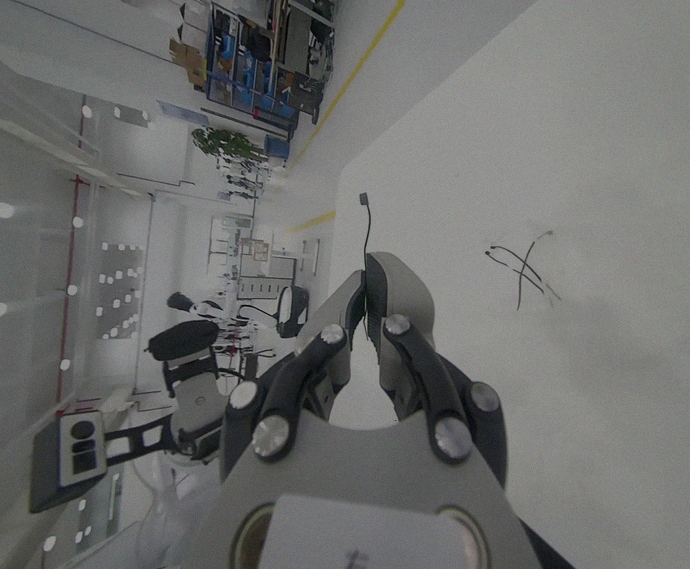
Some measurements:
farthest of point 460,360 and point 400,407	point 460,360
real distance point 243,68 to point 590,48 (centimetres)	527
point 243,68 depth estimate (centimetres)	394
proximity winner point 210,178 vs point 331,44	point 331,44
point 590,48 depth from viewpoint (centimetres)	23
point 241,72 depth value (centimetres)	396
